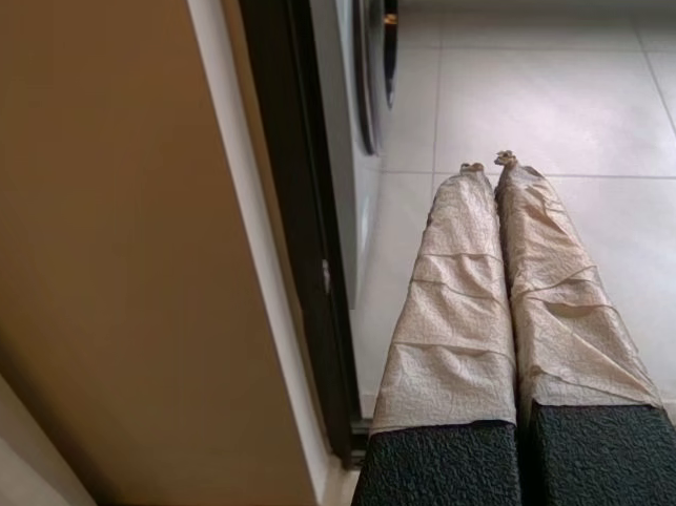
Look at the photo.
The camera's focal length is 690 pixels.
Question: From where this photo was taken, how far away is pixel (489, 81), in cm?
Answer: 178.8 cm

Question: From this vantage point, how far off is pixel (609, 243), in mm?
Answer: 1355 mm

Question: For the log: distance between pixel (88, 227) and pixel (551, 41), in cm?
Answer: 165.8 cm

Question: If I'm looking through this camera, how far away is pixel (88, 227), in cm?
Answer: 59.2 cm

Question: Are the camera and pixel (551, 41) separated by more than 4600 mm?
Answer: no

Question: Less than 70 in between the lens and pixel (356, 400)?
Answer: yes

